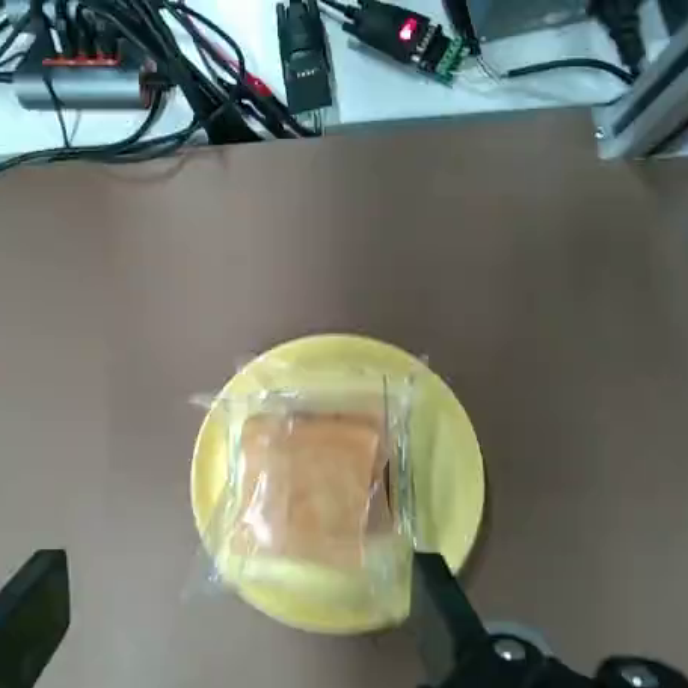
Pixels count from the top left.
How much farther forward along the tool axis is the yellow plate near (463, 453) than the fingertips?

21.8 centimetres.

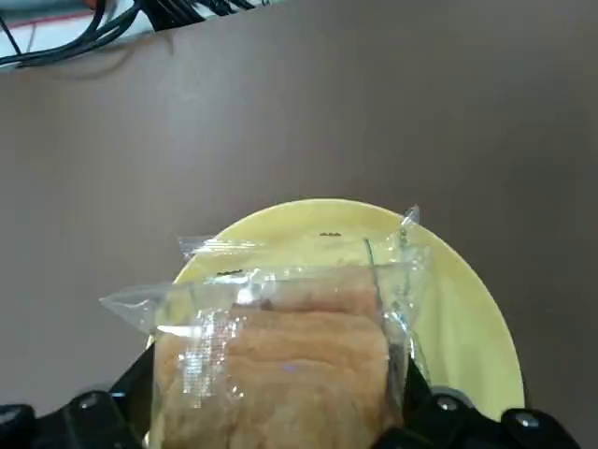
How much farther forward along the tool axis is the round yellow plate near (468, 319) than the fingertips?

2.8 centimetres.

